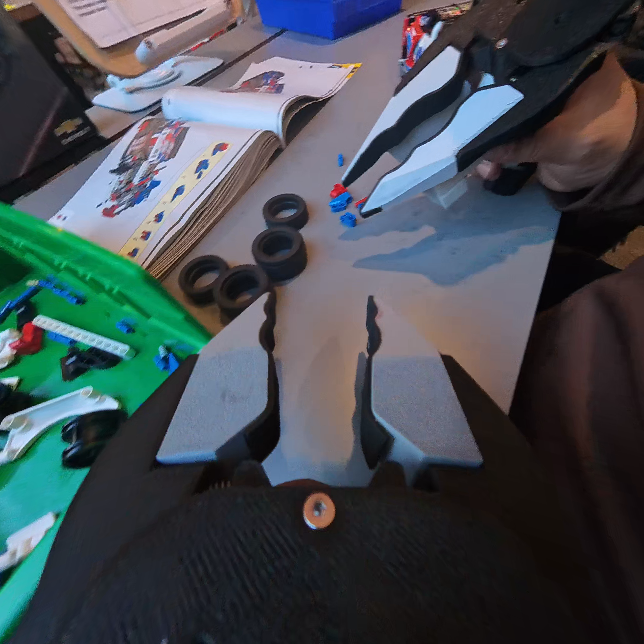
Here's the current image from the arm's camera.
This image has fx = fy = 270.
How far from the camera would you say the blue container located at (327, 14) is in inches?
19.4 in
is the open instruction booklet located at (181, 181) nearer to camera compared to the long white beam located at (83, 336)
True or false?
false
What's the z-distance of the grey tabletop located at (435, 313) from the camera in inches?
7.6 in
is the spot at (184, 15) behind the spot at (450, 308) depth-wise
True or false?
true
